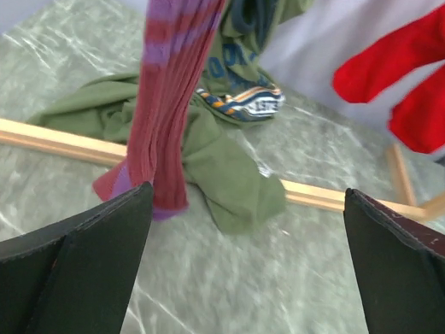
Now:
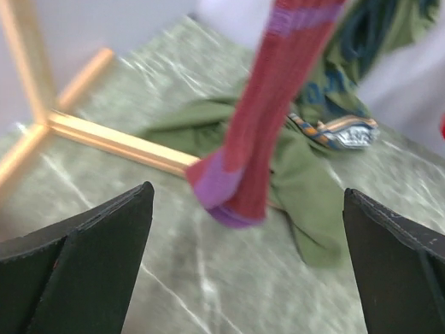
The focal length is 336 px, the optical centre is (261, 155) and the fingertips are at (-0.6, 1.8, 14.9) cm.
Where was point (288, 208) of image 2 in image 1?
[199, 181]
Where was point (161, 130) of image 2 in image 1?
[60, 113]
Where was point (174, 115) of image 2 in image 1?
[74, 96]
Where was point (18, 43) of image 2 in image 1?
out of view
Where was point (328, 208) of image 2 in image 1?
[240, 179]
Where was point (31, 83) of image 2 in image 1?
out of view
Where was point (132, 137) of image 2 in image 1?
[26, 124]
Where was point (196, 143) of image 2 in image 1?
[101, 124]
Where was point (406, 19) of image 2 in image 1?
out of view
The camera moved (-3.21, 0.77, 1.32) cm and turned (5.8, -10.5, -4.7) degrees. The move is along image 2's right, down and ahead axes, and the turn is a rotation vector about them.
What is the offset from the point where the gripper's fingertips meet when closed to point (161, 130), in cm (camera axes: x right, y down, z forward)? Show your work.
Same point in image 1: (60, 113)
Lens distortion: small, but there's too little parallax to triangulate reliably
Estimated depth ≈ 38.0 cm
Right of the camera = (x - centre x) × depth / focal length = (161 - 261) × 38.0 / 336 = -11.3 cm
Down from the camera = (y - centre y) × depth / focal length = (130 - 155) × 38.0 / 336 = -2.8 cm
From the fingertips = (right, down, depth) - fingertips = (-11.3, -2.8, 38.0) - (-0.6, 1.8, 14.9) = (-10.7, -4.6, 23.1) cm
Between the fingers? no
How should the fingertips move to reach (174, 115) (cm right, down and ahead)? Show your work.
Same point in image 1: (74, 96)
Lens distortion: small, but there's too little parallax to triangulate reliably
Estimated depth ≈ 38.7 cm
Right of the camera = (x - centre x) × depth / focal length = (174 - 261) × 38.7 / 336 = -10.0 cm
Down from the camera = (y - centre y) × depth / focal length = (115 - 155) × 38.7 / 336 = -4.6 cm
From the fingertips = (right, down, depth) - fingertips = (-10.0, -4.6, 38.7) - (-0.6, 1.8, 14.9) = (-9.4, -6.4, 23.8) cm
Between the fingers? no
